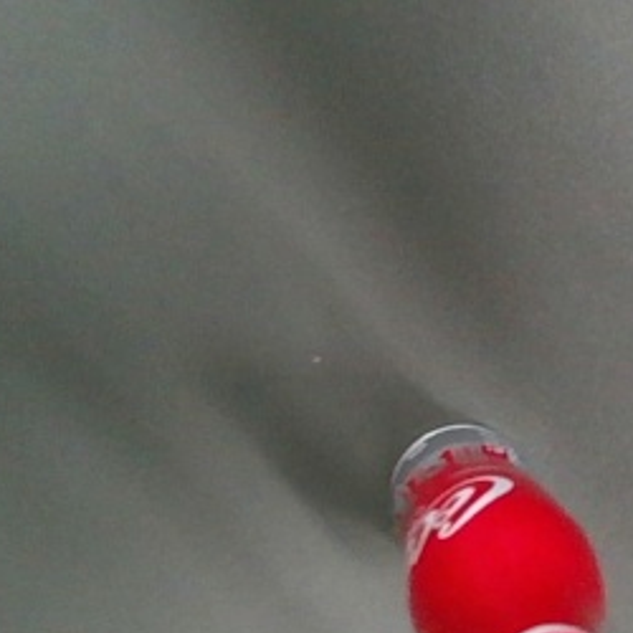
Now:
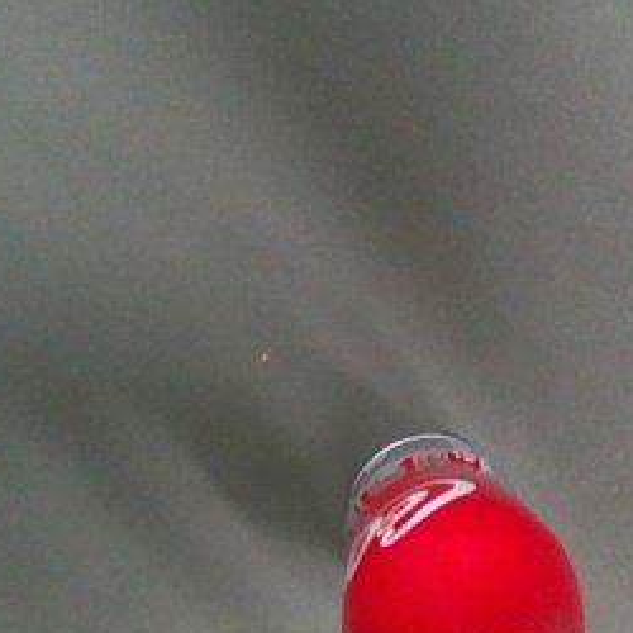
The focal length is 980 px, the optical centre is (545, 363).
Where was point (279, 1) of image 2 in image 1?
[325, 44]
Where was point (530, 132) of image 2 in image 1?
[547, 157]
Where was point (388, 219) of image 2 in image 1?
[423, 236]
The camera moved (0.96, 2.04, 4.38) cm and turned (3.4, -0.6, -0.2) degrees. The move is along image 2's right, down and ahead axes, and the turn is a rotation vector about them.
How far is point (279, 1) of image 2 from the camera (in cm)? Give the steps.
Match in image 1: (325, 44)
Lens distortion: small
With the camera's turn undone = (325, 44) rotated by (-3.4, 0.6, 0.2) degrees = (340, 107)
Shift in y = 107 - 1 = 106 px
Pixels from centre = 107 - 363 = -256 px
Depth = (focal length * move down - pixels from centre * move ahead) / shift = (980 * 2.04 - (-256) * 4.38) / 106 = (1999.2 - (-1121.28)) / 106 = 3120.48 / 106 = 29.4 cm
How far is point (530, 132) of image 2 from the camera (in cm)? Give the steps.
Match in image 1: (547, 157)
Lens distortion: small
With the camera's turn undone = (547, 157) rotated by (-3.4, 0.6, 0.2) degrees = (558, 217)
Shift in y = 217 - 132 = 85 px
Pixels from centre = 217 - 363 = -146 px
Depth = (focal length * move down - pixels from centre * move ahead) / shift = (980 * 2.04 - (-146) * 4.38) / 85 = (1999.2 - (-639.48)) / 85 = 2638.68 / 85 = 31.0 cm
